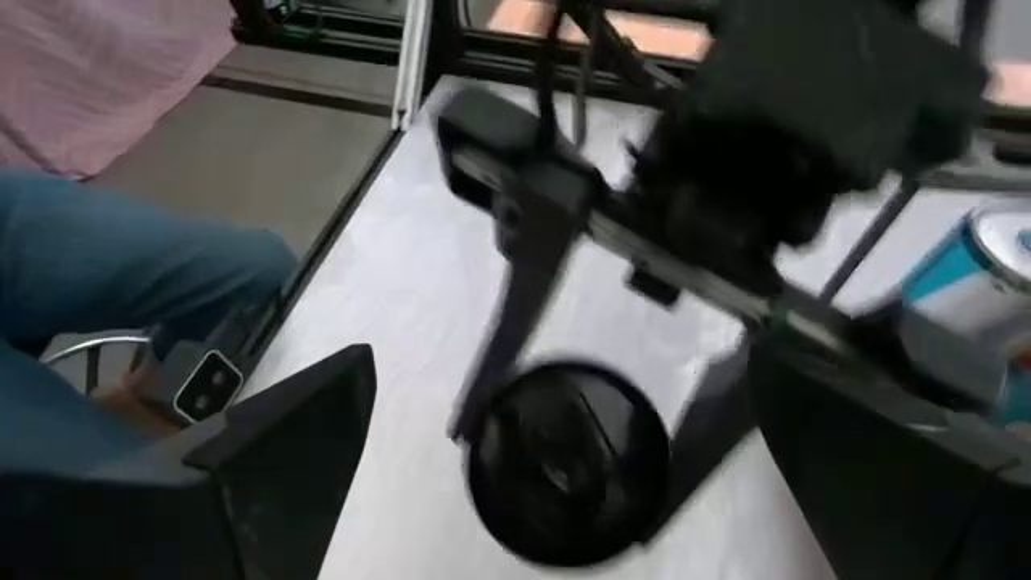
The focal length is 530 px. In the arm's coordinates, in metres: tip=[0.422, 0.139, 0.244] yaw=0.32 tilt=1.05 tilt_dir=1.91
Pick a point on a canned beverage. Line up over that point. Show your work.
Canned beverage: pixel (968, 284)
Spot straight below the gripper: below the picture
Error right in the picture ≈ 0.181 m
Error up in the picture ≈ 0.088 m
Picture right, in the arm's axes = (cos(yaw), sin(yaw)) = (cos(0.32), sin(0.32)) = (0.949, 0.315)
Picture up, in the arm's axes = (-sin(yaw), cos(yaw)) = (-0.315, 0.949)
Move = error right · picture right + error up · picture up = 0.181 · (0.949, 0.315) + 0.088 · (-0.315, 0.949) = (0.144, 0.141) m
New position = tip + move = (0.422, 0.139) + (0.144, 0.141) = (0.566, 0.280) m
Distance to move = √(0.144² + 0.141²) = 0.202 m
Lined up before the move (within 0.02 m)? 0.202 ≥ 0.02, so no
